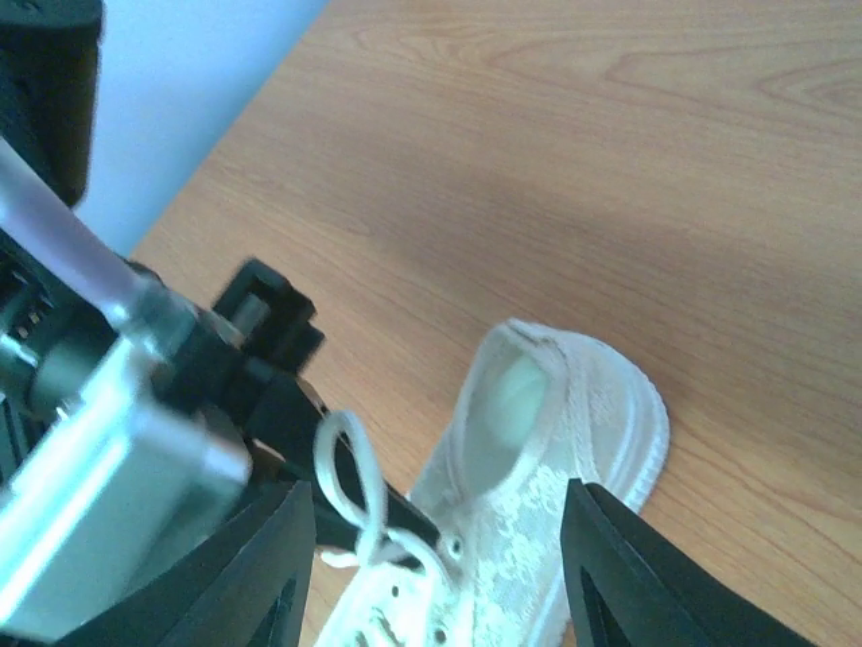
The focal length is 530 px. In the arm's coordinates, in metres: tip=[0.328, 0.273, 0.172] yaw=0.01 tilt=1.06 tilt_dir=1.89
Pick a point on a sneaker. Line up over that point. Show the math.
Sneaker: at (555, 410)
Going straight down, the gripper lands at: (627, 579)
Gap right in the picture ≈ -0.001 m
Gap up in the picture ≈ 0.048 m
Picture right, in the arm's axes = (cos(yaw), sin(yaw)) = (cos(0.01), sin(0.01)) = (1.000, 0.010)
Picture up, in the arm's axes = (-sin(yaw), cos(yaw)) = (-0.010, 1.000)
Move = gap right × picture right + gap up × picture up = -0.001 × (1.000, 0.010) + 0.048 × (-0.010, 1.000) = (-0.001, 0.048) m
Target = tip + move = (0.328, 0.273) + (-0.001, 0.048) = (0.327, 0.321) m
Length of the move = √((-0.001)² + 0.048²) = 0.048 m
Lined up before moving (within 0.02 m)? 0.048 ≥ 0.02, so no
